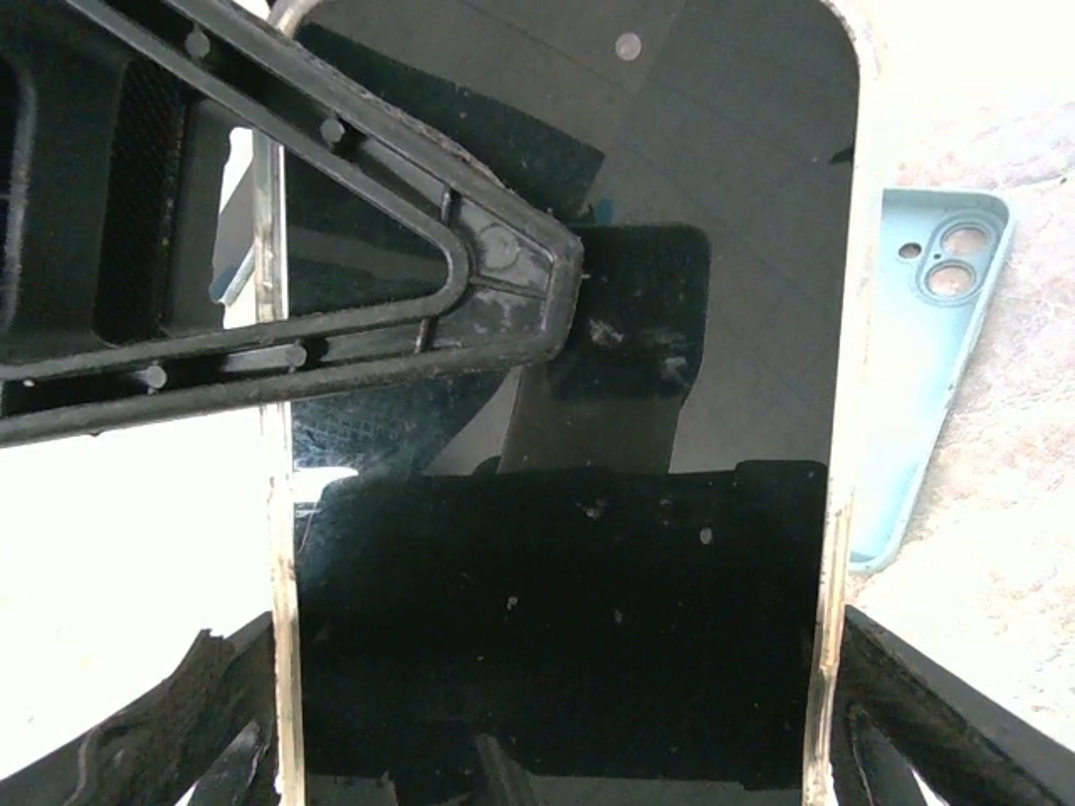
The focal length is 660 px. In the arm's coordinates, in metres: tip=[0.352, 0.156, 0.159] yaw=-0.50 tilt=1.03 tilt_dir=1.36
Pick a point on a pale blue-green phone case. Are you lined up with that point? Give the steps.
Pale blue-green phone case: at (928, 395)
Where the gripper would land, going straight down: (558, 644)
Offset right in the image: about 0.073 m
Offset up in the image: about 0.099 m
Image right, in the arm's axes = (cos(yaw), sin(yaw)) = (cos(-0.50), sin(-0.50)) = (0.878, -0.479)
Image up, in the arm's axes = (-sin(yaw), cos(yaw)) = (0.479, 0.878)
Move = offset right * image right + offset up * image up = 0.073 * (0.878, -0.479) + 0.099 * (0.479, 0.878) = (0.112, 0.052) m
New position = tip + move = (0.352, 0.156) + (0.112, 0.052) = (0.464, 0.208) m
Length of the move = sqrt(0.112^2 + 0.052^2) = 0.123 m
Lined up (within 0.02 m)? 0.123 >= 0.02, so no
